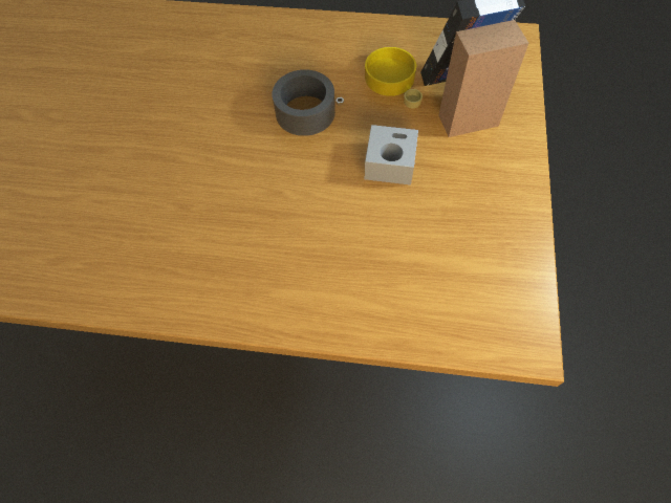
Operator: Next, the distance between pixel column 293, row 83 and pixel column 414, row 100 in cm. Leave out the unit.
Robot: 21
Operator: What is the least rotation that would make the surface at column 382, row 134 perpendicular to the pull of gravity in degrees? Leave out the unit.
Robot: 0
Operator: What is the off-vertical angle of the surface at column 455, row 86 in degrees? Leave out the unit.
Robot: 1
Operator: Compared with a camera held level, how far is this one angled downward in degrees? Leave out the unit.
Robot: 62
